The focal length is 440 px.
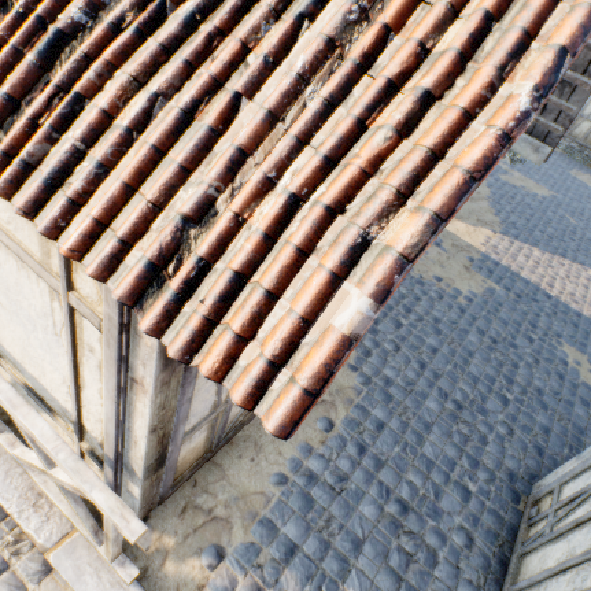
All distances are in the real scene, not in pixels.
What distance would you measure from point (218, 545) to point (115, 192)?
347 cm

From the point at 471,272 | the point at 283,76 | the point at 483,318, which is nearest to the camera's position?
the point at 283,76

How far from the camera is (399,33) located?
6.87 feet

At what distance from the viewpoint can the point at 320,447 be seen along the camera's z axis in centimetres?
516

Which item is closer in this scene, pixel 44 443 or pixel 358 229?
pixel 358 229

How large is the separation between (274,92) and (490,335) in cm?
698

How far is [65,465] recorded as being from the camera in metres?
3.12

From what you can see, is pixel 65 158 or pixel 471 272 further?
pixel 471 272

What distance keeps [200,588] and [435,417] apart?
3.67 metres

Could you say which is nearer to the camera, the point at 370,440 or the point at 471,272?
the point at 370,440

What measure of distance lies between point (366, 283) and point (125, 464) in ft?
9.06

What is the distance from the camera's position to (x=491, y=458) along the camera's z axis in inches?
227

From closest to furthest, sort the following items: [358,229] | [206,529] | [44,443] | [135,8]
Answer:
[358,229] → [135,8] → [44,443] → [206,529]

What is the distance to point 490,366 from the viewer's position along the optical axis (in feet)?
23.5

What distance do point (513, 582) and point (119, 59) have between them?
18.8ft

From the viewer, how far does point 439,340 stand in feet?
23.9

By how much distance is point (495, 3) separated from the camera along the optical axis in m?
1.95

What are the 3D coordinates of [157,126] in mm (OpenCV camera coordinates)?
(-683, -832, 2231)

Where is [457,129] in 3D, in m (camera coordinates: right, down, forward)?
(0.69, -0.70, 1.87)

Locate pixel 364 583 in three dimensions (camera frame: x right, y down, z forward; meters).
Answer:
(0.68, 2.84, 4.19)

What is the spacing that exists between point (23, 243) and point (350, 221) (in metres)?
2.08

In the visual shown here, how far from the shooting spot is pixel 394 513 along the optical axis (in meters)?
4.81

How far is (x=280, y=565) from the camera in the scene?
13.5ft
